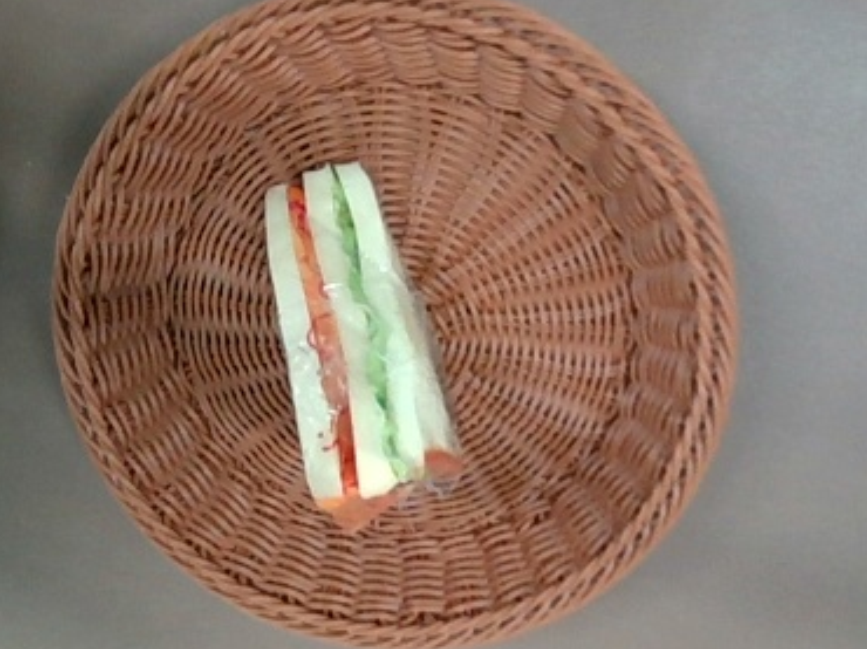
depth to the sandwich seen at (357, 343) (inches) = 14
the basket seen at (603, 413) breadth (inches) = 12
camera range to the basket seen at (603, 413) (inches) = 17
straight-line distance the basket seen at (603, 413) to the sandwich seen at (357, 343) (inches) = 6
